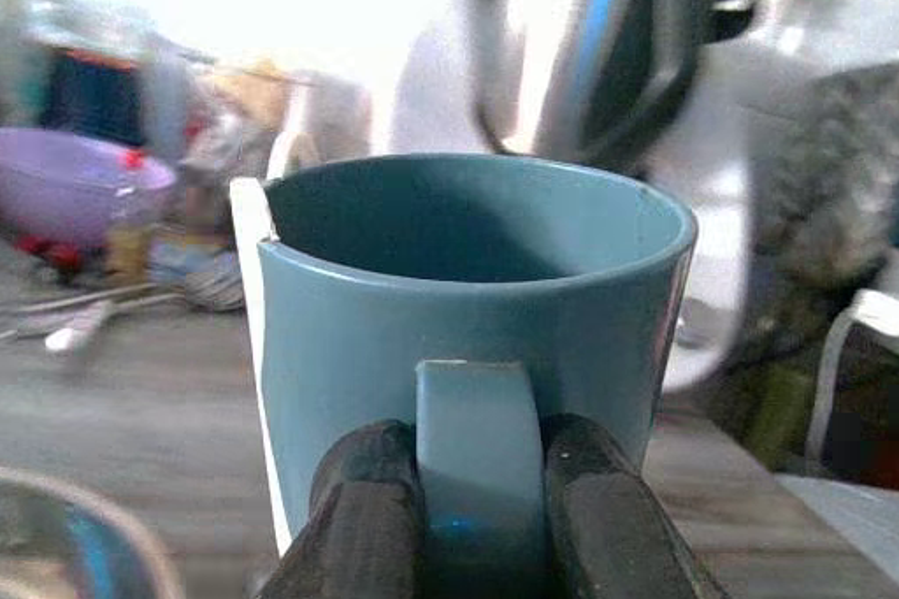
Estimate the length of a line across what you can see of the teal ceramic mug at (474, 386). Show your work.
Physical span: about 6.7 cm
Opposite edges: (254, 343), (650, 422)
Span in the image = sqrt((650 - 254)^2 + (422 - 343)^2) = 404 px
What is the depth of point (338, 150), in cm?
66.6
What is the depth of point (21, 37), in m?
0.590
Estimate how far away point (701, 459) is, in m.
0.459
